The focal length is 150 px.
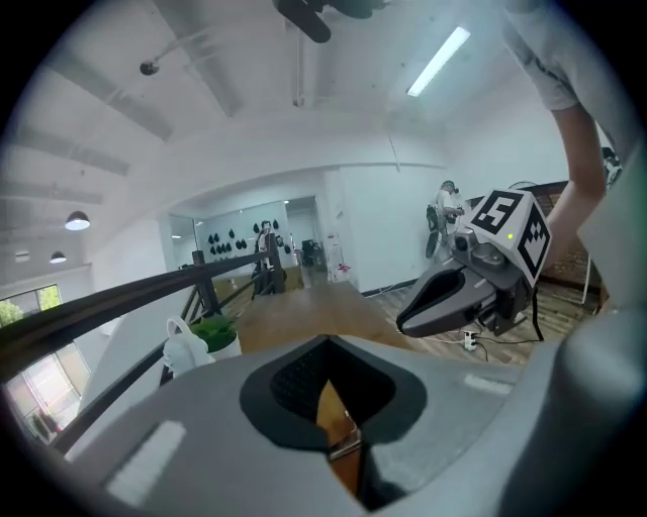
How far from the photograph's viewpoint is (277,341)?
1.465ft

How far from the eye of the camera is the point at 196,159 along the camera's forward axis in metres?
1.889

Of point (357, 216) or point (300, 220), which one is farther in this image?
point (300, 220)

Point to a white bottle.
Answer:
(180, 348)

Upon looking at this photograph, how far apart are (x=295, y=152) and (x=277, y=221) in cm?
214.8

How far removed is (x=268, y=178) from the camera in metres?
2.180

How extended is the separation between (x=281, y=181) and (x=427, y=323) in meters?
4.271

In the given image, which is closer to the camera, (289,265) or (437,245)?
(437,245)

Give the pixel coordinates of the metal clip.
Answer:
(344, 441)

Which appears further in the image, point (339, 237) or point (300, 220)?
point (300, 220)

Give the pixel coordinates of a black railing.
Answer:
(122, 298)

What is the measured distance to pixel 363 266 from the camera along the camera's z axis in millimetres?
2398

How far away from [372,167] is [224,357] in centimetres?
277.6

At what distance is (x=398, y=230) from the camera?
2.369 m

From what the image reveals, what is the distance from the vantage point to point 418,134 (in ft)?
7.072

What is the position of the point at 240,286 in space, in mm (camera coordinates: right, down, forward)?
(-2176, 659, 3570)

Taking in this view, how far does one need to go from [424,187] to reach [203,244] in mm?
5536

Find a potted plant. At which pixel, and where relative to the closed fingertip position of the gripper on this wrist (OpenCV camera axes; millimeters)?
(214, 332), offset (-257, 109, 171)

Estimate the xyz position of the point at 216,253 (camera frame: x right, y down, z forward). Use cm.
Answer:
(-308.8, -18.5, 381.1)

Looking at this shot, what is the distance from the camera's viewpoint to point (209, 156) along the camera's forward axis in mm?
1911

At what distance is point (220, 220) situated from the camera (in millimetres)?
3750

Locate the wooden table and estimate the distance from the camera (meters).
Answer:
(304, 308), 0.677 meters
